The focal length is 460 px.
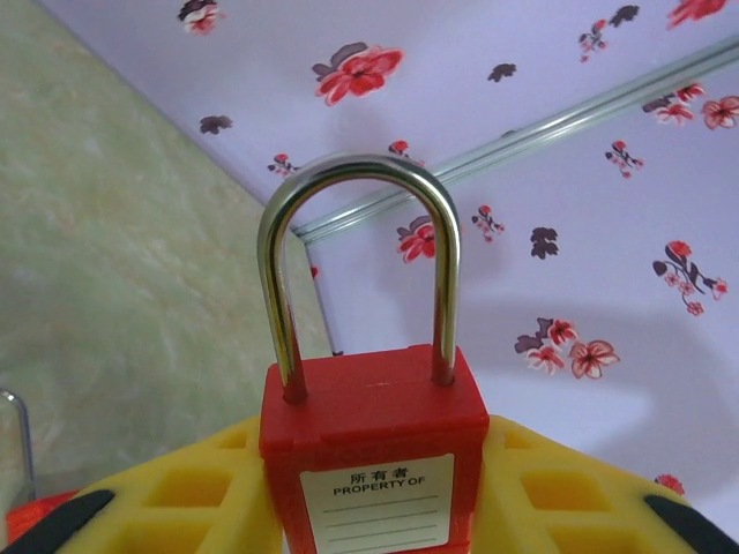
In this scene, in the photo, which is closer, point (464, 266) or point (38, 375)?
point (38, 375)

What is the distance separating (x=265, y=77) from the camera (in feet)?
1.802

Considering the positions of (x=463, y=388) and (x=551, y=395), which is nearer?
(x=463, y=388)

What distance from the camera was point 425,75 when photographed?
2.052 feet

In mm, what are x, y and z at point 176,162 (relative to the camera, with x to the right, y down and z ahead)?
(-213, -126, 497)

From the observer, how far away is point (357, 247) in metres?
0.849

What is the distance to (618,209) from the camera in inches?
28.99

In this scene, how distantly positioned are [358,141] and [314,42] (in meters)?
0.193

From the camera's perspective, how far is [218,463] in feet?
0.230

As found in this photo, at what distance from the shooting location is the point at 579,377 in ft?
2.224

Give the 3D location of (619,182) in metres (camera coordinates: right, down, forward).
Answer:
(0.415, -0.156, 0.748)

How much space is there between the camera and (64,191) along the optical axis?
322 millimetres

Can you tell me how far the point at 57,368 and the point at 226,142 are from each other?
1.408ft

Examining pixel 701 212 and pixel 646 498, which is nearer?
pixel 646 498

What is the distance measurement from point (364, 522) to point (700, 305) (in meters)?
0.759

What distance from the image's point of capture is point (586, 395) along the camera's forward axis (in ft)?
2.193
